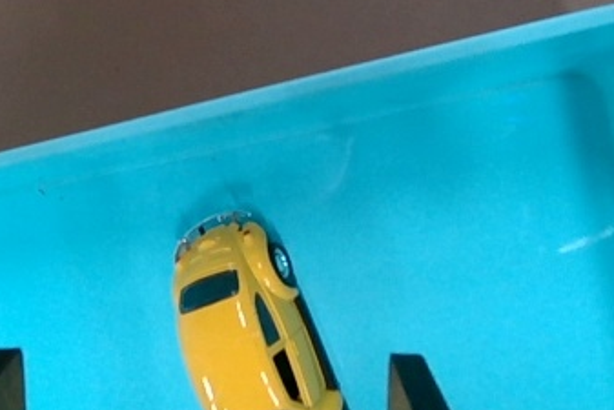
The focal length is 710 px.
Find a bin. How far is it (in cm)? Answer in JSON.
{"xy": [219, 119], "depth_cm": 22.9}
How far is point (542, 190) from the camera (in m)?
0.25
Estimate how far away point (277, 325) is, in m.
0.26
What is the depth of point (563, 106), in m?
0.24
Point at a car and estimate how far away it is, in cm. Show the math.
Pixel: (263, 363)
Edges: (192, 384), (315, 334)
Size in pixels = sqrt((315 - 192)^2 + (384 - 334)^2) = 133 px
Real size: about 5.1 cm
Distance = focal length * real size / size in pixels = 710 * 5.1 / 133 = 27.2 cm
